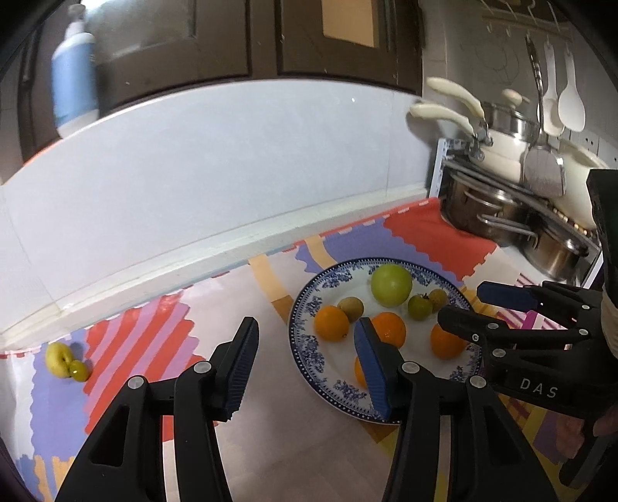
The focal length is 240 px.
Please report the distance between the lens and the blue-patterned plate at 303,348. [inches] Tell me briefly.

8.5 inches, roughly.

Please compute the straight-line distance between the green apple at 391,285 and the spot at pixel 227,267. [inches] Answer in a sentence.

It's about 8.2 inches.

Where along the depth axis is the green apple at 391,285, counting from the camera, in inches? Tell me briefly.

Maybe 9.6 inches.

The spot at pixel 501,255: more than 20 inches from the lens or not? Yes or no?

No

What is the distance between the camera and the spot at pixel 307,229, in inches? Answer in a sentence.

That's 13.7 inches.

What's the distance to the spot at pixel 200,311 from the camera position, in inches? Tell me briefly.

Somewhere near 10.5 inches.

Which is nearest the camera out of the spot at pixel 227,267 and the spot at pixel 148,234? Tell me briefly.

The spot at pixel 148,234, it seems.

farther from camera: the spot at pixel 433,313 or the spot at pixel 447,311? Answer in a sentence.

My answer is the spot at pixel 433,313.

